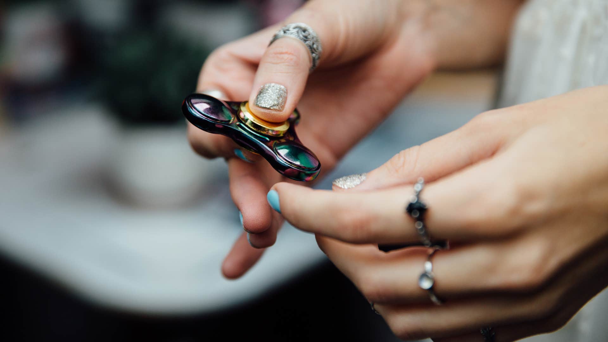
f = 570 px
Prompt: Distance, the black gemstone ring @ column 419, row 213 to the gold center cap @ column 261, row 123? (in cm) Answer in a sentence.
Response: The segment joining the black gemstone ring @ column 419, row 213 and the gold center cap @ column 261, row 123 has a length of 7.3 cm.

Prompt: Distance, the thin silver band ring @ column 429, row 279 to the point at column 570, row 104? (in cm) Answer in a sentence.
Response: The segment joining the thin silver band ring @ column 429, row 279 and the point at column 570, row 104 has a length of 6.6 cm.

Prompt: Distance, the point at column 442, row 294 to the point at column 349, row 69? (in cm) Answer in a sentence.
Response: The segment joining the point at column 442, row 294 and the point at column 349, row 69 has a length of 15.6 cm.

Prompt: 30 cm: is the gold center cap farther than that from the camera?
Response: No.

